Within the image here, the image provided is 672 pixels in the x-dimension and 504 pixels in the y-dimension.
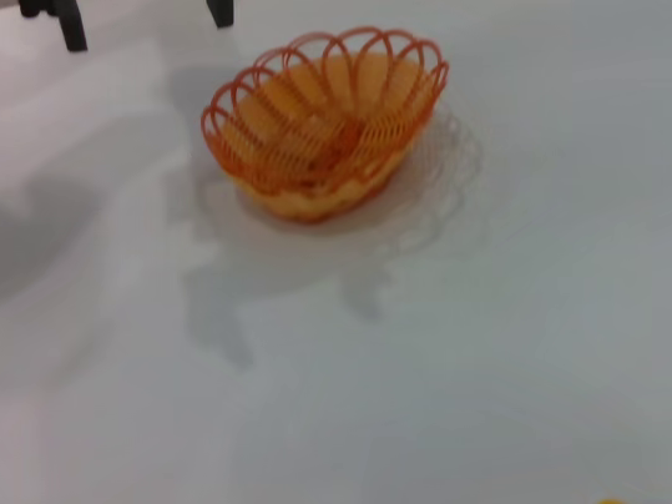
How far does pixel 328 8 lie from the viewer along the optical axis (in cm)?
64.8

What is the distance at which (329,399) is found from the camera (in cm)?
29.7

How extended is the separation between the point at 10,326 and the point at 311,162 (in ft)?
0.606

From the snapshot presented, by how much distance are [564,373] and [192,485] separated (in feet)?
0.484

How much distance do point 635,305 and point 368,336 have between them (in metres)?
0.115

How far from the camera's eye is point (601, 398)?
0.286 metres

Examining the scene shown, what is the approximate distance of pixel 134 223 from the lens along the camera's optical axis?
41.0cm

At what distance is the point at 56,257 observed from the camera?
392mm

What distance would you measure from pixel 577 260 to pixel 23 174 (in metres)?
0.327

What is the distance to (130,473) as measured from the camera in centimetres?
27.8

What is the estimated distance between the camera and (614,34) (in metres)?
0.551

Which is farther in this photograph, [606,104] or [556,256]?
[606,104]

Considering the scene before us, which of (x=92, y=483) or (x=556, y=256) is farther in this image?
(x=556, y=256)

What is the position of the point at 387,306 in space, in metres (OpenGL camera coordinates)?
(0.023, -0.024, -0.338)

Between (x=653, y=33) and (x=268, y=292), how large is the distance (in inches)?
14.46

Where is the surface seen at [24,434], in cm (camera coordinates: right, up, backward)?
(-12.2, -7.1, -29.8)

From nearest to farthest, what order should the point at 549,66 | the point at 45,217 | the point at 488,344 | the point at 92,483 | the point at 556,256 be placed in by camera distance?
1. the point at 92,483
2. the point at 488,344
3. the point at 556,256
4. the point at 45,217
5. the point at 549,66

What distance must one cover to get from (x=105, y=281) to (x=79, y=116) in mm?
196

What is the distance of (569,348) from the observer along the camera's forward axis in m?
0.308

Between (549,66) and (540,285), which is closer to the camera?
(540,285)

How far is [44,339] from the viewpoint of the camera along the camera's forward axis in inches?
13.44

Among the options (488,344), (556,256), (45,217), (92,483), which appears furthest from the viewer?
(45,217)

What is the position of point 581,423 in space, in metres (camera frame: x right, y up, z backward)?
(0.090, -0.063, -0.277)
